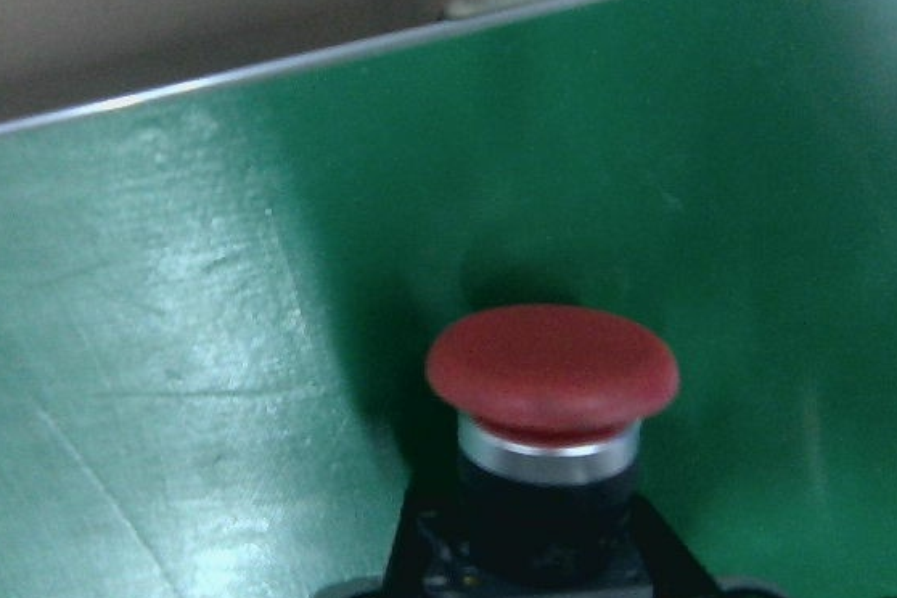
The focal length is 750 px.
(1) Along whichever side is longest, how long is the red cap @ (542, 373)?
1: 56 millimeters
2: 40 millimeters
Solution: 2: 40 millimeters
